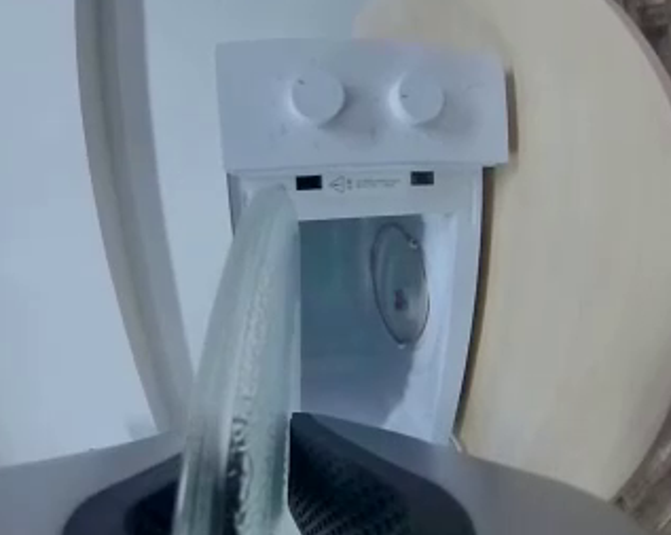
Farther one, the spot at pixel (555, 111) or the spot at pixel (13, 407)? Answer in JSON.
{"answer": "spot at pixel (13, 407)"}
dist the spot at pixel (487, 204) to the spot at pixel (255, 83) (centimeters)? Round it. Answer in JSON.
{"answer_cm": 25}
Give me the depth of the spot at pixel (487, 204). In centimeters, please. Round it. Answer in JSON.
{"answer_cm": 32}
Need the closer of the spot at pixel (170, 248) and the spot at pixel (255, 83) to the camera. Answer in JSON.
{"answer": "spot at pixel (255, 83)"}
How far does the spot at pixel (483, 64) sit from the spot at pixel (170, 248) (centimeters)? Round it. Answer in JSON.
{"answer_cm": 103}
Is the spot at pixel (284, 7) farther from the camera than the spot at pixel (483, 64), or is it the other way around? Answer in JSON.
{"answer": "spot at pixel (284, 7)"}
